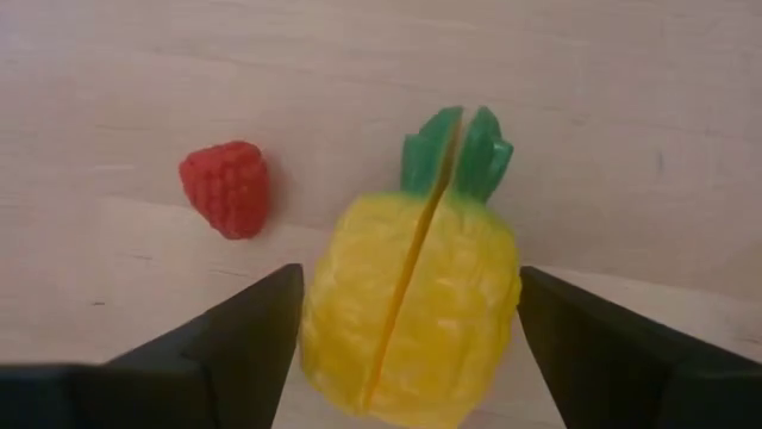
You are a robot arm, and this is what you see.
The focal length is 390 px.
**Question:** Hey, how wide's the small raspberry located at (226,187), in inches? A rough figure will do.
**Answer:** 1 inch wide.

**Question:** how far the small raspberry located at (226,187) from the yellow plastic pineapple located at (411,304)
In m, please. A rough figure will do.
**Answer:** Just about 0.06 metres.

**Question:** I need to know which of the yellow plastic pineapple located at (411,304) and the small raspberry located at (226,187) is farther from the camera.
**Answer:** The small raspberry sits farther back.

